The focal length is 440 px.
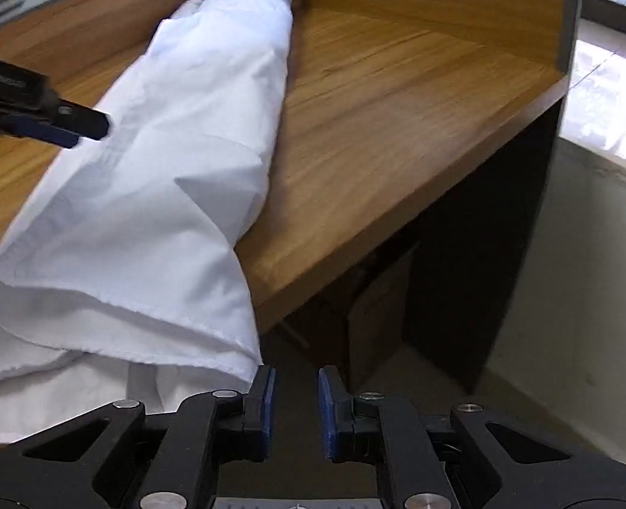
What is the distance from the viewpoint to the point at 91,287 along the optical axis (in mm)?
235

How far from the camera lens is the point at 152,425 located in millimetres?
81

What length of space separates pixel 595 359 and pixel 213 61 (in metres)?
0.763

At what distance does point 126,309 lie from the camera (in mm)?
217

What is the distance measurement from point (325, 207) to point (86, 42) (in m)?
0.583

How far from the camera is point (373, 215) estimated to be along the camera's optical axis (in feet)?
0.961

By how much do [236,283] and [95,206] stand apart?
142mm

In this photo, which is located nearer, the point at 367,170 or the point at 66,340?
the point at 66,340

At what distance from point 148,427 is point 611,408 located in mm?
902

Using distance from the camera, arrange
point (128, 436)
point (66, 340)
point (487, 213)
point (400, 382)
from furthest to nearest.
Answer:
point (400, 382)
point (487, 213)
point (66, 340)
point (128, 436)

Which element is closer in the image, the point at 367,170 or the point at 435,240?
the point at 367,170

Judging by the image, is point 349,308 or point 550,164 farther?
point 349,308

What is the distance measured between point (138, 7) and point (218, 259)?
0.642m

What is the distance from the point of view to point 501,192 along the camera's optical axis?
0.632m

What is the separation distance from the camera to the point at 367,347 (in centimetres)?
92.6

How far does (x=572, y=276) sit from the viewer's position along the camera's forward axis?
639mm

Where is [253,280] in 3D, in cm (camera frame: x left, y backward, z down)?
(3.4, -26.0, 1.5)

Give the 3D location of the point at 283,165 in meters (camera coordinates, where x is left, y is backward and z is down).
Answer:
(0.022, -0.342, -0.069)

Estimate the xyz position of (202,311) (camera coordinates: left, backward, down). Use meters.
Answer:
(0.053, -0.213, 0.028)

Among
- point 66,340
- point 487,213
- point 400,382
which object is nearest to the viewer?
point 66,340

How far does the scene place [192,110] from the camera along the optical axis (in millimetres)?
382

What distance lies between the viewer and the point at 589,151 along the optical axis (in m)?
0.519

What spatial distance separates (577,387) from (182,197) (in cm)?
81.0
